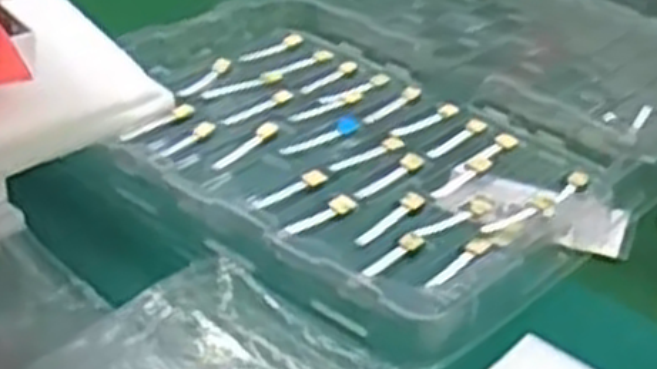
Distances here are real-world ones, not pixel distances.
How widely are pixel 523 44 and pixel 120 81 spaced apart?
0.395 m

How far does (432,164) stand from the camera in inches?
26.23

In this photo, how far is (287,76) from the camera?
2.447 feet

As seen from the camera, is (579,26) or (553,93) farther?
(579,26)

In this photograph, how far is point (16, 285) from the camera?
55.2 centimetres

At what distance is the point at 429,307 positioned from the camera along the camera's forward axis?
1.719 feet

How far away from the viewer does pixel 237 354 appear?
52.4 centimetres

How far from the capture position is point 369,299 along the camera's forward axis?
53.8 centimetres

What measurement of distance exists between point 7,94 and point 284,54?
0.313 m

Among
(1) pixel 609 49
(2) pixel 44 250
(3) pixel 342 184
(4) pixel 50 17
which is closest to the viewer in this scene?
(4) pixel 50 17

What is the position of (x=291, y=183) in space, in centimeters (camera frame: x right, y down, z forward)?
(-2.0, -0.1, 63.6)

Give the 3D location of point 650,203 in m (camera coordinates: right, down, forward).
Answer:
(0.182, 0.010, 0.637)

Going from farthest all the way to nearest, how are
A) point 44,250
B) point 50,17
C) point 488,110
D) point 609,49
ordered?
point 609,49, point 488,110, point 44,250, point 50,17

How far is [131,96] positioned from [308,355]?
0.456ft

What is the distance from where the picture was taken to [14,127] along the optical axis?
486 mm

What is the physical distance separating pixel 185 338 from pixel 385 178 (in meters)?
0.169

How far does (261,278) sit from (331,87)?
221 millimetres

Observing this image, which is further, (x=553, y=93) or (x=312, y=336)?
(x=553, y=93)

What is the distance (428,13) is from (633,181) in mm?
261

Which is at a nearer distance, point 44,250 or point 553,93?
point 44,250

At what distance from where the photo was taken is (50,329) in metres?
0.528

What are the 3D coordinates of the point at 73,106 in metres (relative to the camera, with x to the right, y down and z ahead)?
(-0.108, -0.033, 0.494)

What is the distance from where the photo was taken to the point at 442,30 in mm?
831
